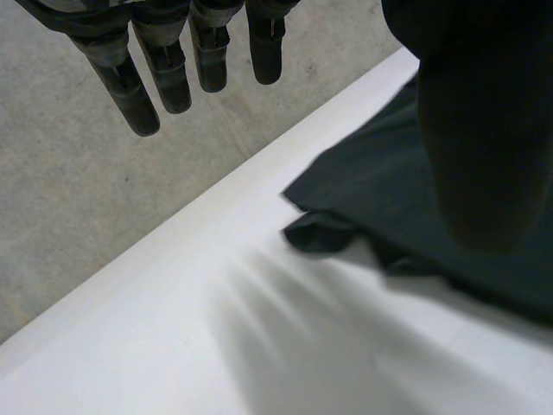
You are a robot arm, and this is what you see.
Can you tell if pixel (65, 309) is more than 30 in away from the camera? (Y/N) N.
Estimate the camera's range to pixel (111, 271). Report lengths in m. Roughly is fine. 0.55 m.
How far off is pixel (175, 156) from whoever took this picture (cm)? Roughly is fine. 62 cm.
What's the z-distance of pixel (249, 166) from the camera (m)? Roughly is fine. 0.63 m.
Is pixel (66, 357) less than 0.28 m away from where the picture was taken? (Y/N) N.
